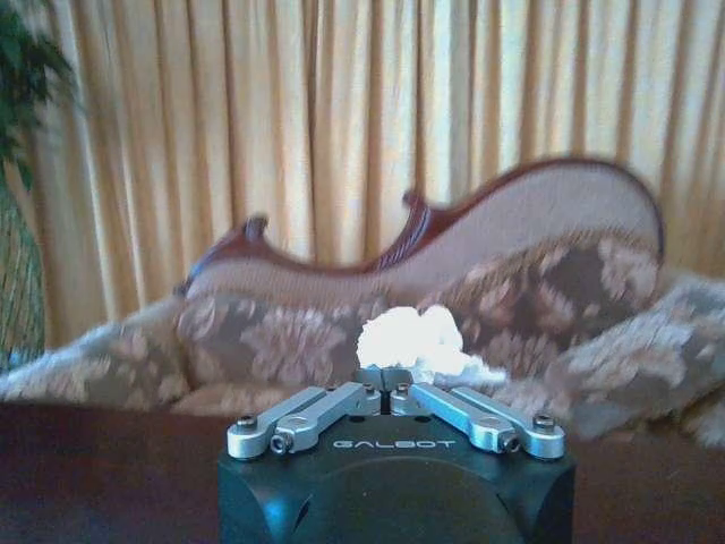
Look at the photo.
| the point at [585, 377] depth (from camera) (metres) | 0.975 |
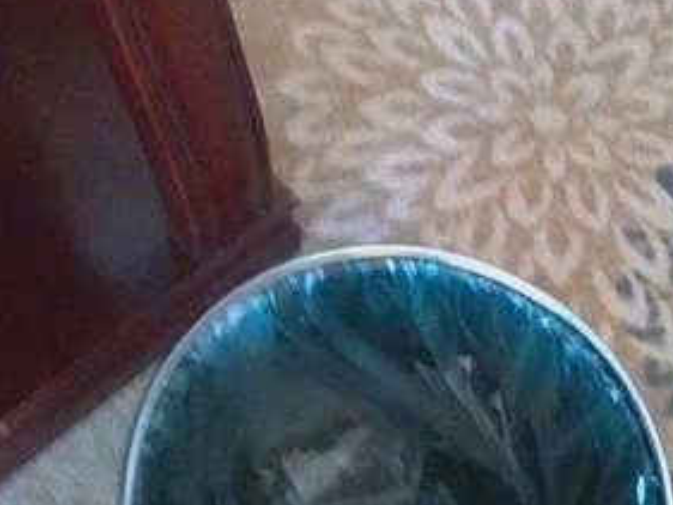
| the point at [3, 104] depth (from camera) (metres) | 0.674 |
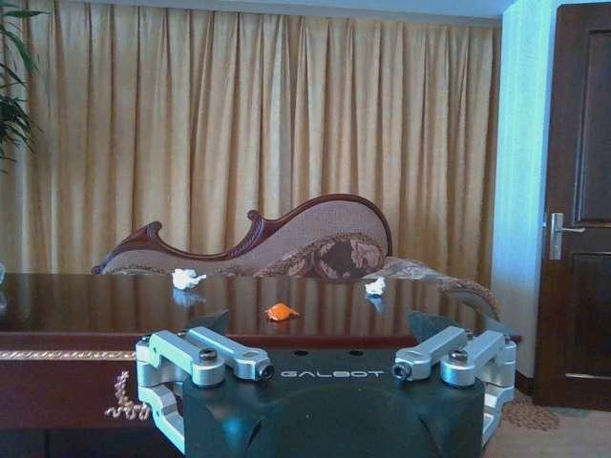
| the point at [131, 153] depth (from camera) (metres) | 2.614 |
